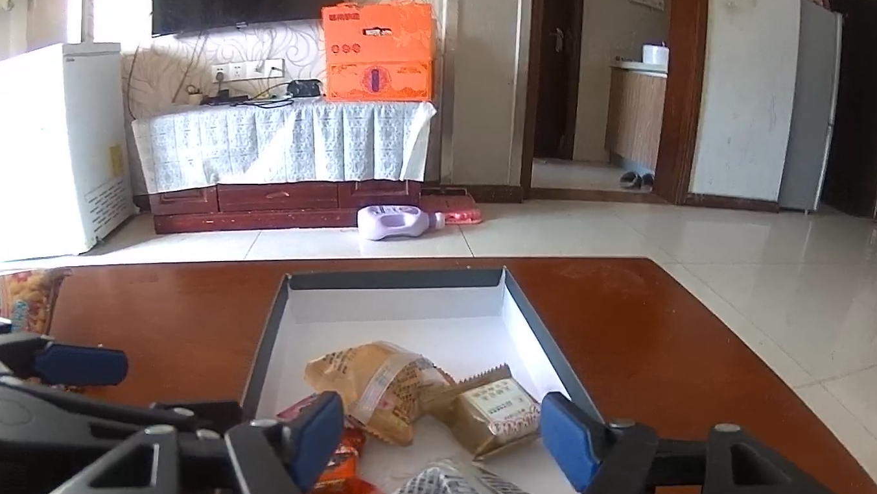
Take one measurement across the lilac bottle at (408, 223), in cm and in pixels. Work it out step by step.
True size ~ 34.3 cm
Edges: (358, 223), (444, 223)
Size in pixels = 444 - 358 = 86 px
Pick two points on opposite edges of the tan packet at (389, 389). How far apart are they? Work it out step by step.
True size ~ 5.5 cm
Edges: (335, 352), (421, 411)
Size in pixels = sqrt((421 - 335)**2 + (411 - 352)**2) = 104 px
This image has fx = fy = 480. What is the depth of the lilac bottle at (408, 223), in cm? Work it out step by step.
Distance = focal length * true size / size in pixels = 480 * 34.3 / 86 = 191.4 cm
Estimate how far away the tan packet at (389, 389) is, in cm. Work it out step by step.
Distance = focal length * true size / size in pixels = 480 * 5.5 / 104 = 25.4 cm
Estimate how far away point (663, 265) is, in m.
1.74
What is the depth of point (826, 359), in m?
1.14
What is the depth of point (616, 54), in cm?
332.5
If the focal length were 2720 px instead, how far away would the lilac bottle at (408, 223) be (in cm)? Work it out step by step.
Distance = focal length * true size / size in pixels = 2720 * 34.3 / 86 = 1084.8 cm
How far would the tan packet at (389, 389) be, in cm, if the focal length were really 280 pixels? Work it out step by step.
Distance = focal length * true size / size in pixels = 280 * 5.5 / 104 = 14.8 cm
